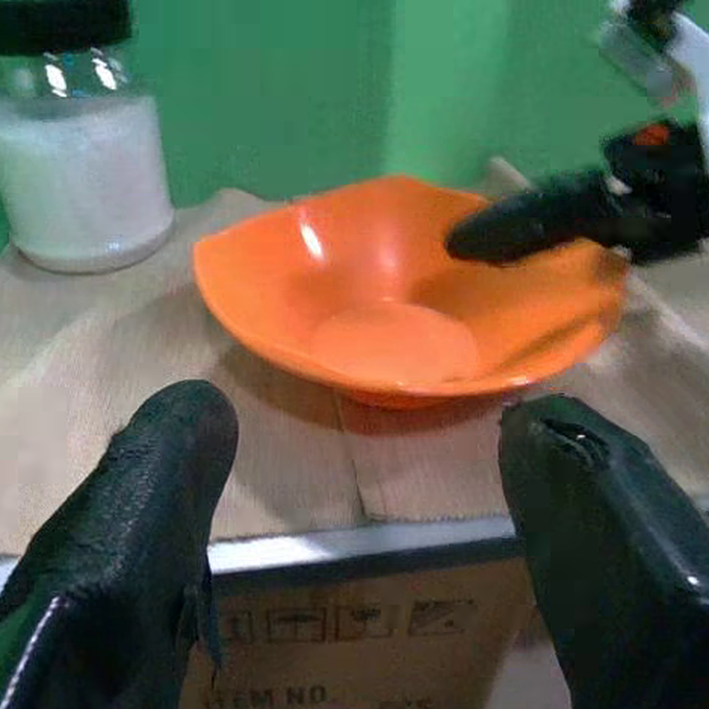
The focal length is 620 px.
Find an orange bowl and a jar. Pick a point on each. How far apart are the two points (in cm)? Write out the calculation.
Orange bowl: at (340, 286), depth ≈ 36.1 cm
Jar: at (64, 114), depth ≈ 34.9 cm
Offset in the image plane ≈ 18.6 cm
Depth offset = 36.1 - 34.9 = 1.2 cm
Total distance = √(offset in the image plane² + depth offset²) = √(18.6² + 1.2²) = 18.6 cm
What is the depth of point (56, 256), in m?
0.397
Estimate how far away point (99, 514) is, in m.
0.064
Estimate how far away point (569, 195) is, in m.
0.248
